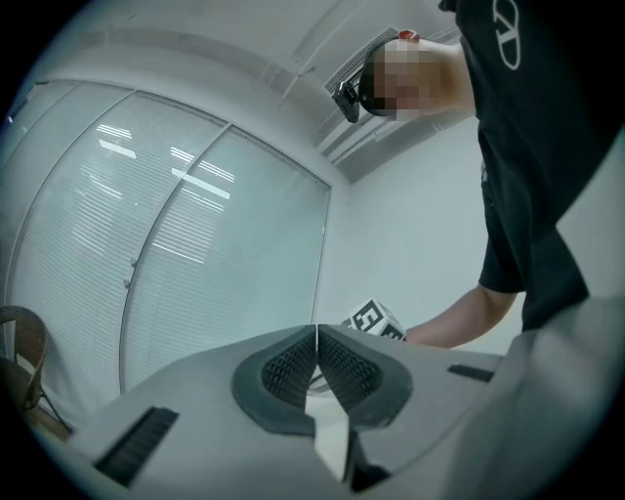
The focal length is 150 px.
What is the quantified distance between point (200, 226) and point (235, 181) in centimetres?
39.7

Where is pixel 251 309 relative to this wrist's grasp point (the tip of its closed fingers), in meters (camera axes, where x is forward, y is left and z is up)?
(0.677, 0.365, -0.283)

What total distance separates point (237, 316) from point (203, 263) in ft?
1.148

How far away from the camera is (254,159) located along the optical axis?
100.6 centimetres

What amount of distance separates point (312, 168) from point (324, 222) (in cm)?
57.1

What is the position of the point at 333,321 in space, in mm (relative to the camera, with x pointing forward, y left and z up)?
(1074, -159, -550)

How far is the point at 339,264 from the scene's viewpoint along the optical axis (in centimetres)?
126.0

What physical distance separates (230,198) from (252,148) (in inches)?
20.80

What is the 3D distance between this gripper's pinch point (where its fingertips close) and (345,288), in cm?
116.8

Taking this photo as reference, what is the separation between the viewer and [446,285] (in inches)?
25.41

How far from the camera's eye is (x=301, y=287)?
39.77 inches

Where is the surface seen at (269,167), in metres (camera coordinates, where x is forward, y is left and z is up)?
(1.074, 0.356, 0.680)

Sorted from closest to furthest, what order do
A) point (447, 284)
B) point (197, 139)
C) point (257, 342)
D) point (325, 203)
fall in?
1. point (257, 342)
2. point (447, 284)
3. point (197, 139)
4. point (325, 203)

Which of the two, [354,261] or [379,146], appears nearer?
[354,261]

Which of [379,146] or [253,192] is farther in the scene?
[379,146]

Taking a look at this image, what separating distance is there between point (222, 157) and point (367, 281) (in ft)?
4.635

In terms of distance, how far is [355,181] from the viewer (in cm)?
162.8

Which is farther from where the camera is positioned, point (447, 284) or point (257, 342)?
point (447, 284)

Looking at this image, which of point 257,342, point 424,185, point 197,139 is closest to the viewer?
point 257,342

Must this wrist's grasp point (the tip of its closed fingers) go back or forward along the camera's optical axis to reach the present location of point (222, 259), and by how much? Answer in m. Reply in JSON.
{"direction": "forward", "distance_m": 0.643}

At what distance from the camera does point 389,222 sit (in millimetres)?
1102

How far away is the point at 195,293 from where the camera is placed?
630 millimetres

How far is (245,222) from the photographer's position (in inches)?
34.66

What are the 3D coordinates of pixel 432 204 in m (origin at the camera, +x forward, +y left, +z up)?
(0.852, -0.843, 0.331)

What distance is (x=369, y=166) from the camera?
1522mm

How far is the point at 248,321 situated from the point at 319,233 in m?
0.838

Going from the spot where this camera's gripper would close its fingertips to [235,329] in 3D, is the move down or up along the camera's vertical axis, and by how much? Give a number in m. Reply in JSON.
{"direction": "down", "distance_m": 0.381}
